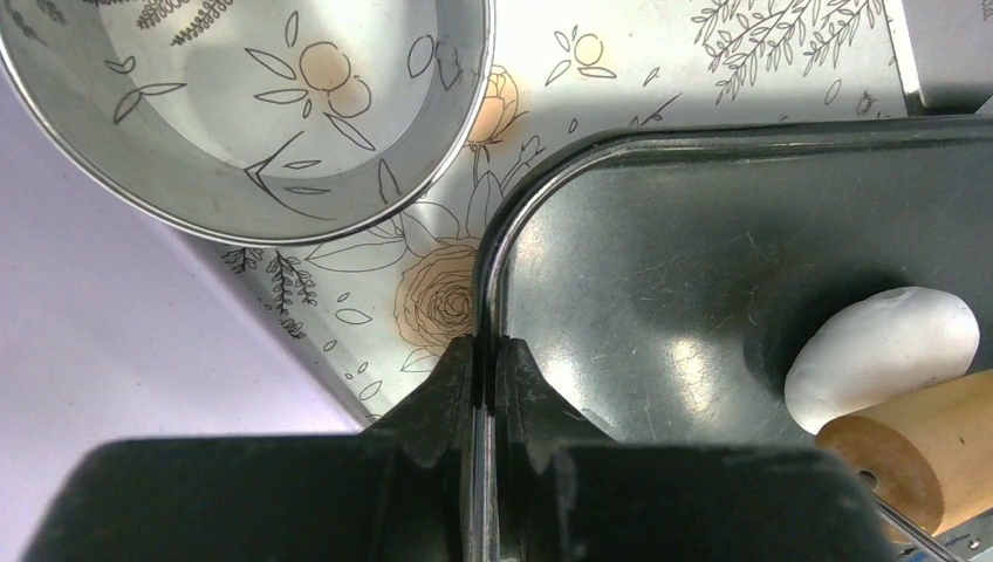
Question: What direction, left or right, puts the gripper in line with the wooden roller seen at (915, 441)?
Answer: It's right for the wooden roller seen at (915, 441).

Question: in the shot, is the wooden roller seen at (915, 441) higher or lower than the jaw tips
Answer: The wooden roller seen at (915, 441) is lower in the shot.

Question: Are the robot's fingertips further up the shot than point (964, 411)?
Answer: Yes.

